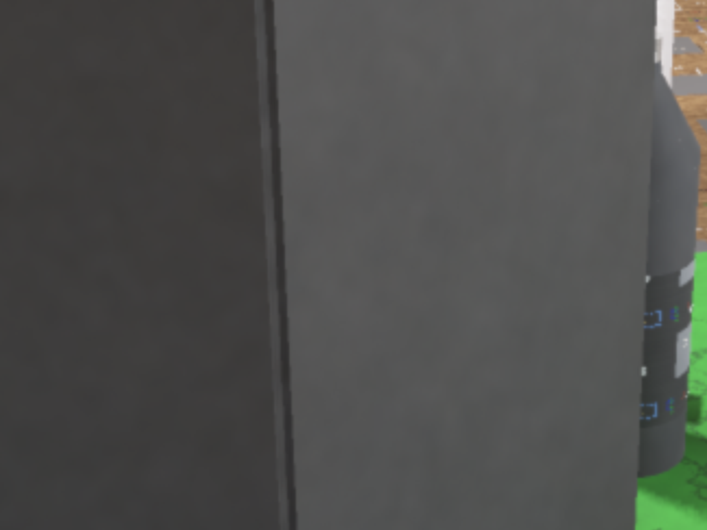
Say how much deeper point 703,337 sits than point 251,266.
77.7 cm.
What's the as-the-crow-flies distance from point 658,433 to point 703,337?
22.7 cm.
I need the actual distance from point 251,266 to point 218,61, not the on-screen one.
7.1 cm.
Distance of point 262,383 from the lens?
56.0 cm.
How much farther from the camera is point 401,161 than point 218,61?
7.9 cm.
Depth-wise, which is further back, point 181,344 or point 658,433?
Point 658,433.
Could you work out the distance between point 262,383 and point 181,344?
3.4 cm.
